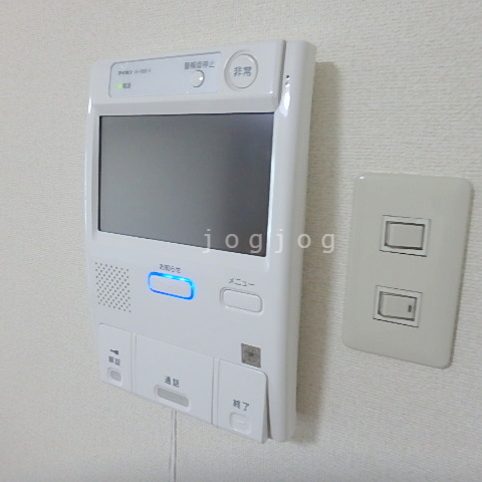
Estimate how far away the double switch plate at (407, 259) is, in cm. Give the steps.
Edges: (417, 174), (396, 359)
Actual span ≈ 11.8 cm
Span in the image = √((417 − 396)² + (359 − 174)²) = 186 px
Focal length ≈ 390 px
Depth = focal length × actual span ÷ span in the image = 390 × 11.8 ÷ 186 = 24.7 cm
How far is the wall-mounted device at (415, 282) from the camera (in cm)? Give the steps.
Edges: (416, 174), (394, 358)
Actual span ≈ 11.8 cm
Span in the image = √((416 − 394)² + (358 − 174)²) = 185 px
Depth = focal length × actual span ÷ span in the image = 390 × 11.8 ÷ 185 = 24.9 cm
